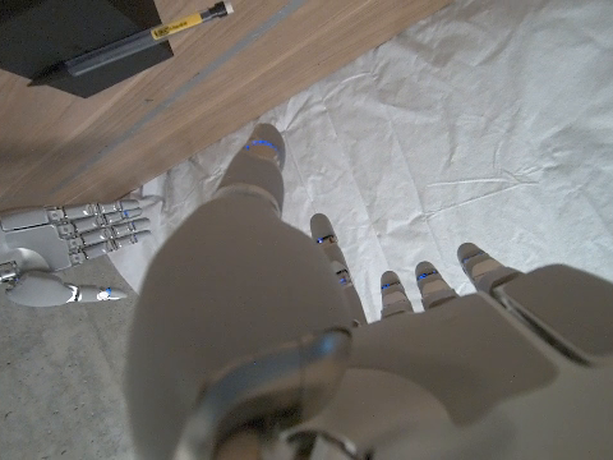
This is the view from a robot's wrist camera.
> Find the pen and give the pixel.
<128, 46>
